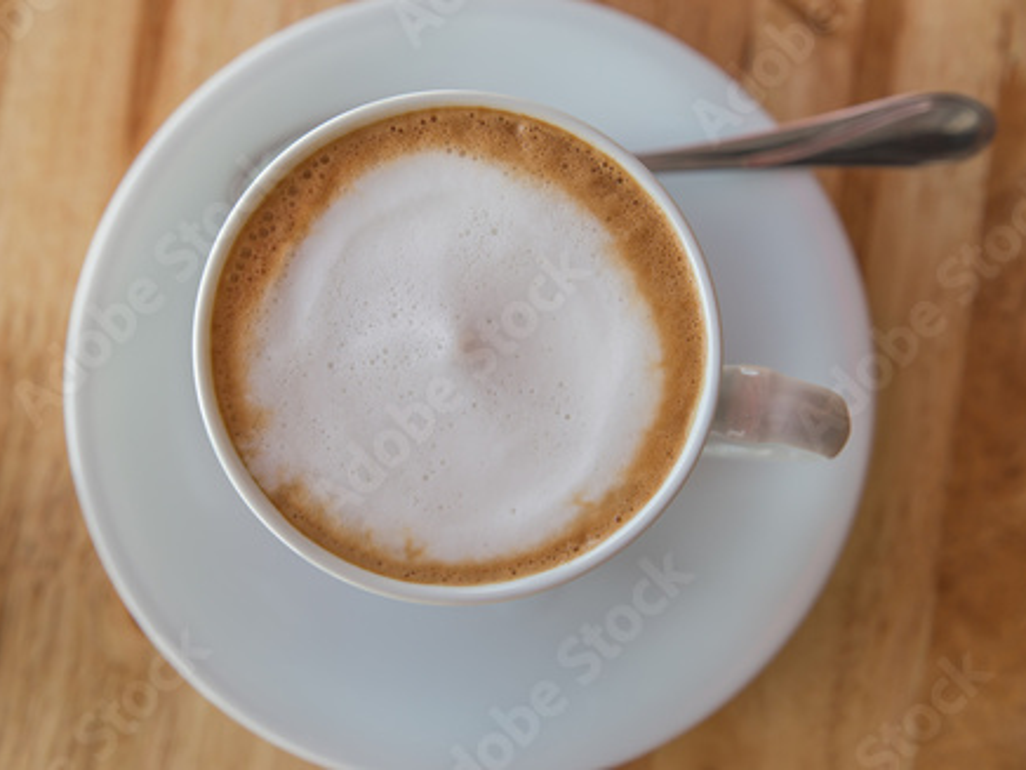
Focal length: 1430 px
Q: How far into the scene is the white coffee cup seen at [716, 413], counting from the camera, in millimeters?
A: Around 246 millimeters.
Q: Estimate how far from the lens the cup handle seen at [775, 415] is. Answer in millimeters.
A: About 242 millimeters from the camera.
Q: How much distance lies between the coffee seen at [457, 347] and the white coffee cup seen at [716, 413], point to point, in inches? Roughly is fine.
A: Looks like 2 inches.
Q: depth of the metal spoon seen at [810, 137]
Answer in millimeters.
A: It's about 277 millimeters away.
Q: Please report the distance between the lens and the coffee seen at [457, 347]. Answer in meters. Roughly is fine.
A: 0.25 meters, roughly.
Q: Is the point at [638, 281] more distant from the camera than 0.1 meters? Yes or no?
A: yes
